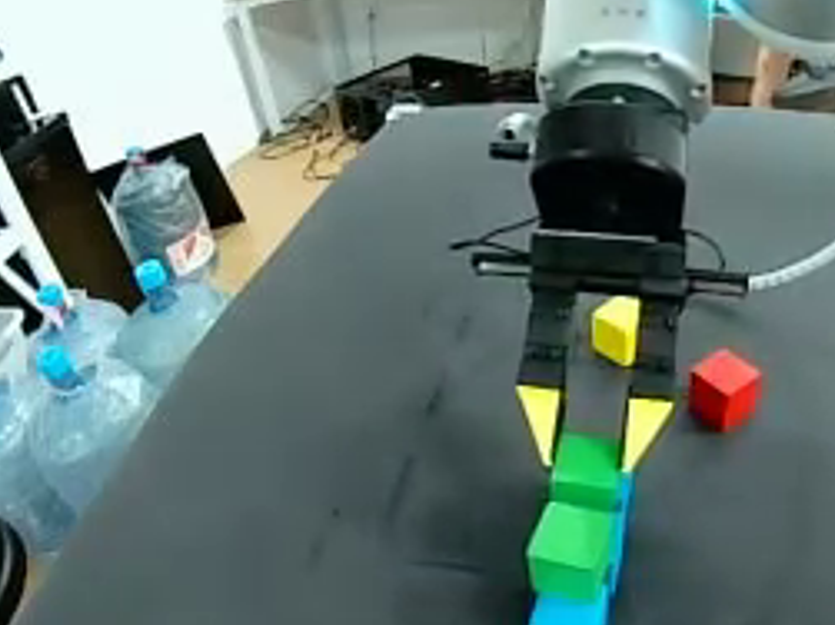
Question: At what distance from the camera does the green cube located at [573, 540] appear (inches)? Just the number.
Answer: 11.5

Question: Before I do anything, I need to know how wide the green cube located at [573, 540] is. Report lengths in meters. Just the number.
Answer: 0.034

